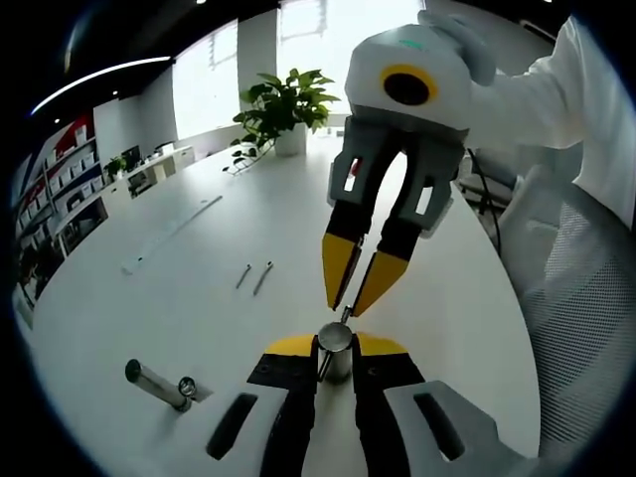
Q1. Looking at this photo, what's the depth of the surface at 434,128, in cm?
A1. 10.0 cm

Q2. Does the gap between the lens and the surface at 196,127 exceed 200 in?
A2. no

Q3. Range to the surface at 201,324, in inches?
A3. 7.1 in

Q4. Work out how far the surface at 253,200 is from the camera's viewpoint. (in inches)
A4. 16.7 in

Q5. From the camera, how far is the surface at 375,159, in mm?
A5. 126 mm

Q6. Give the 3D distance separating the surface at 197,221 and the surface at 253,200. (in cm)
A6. 13.1 cm

